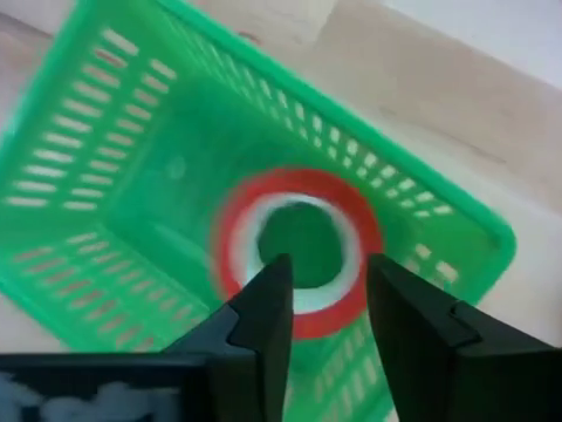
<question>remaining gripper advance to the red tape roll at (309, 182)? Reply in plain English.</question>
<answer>Depth-wise, along the approach, the red tape roll at (309, 182) lies in front of the fingers by 4 centimetres.</answer>
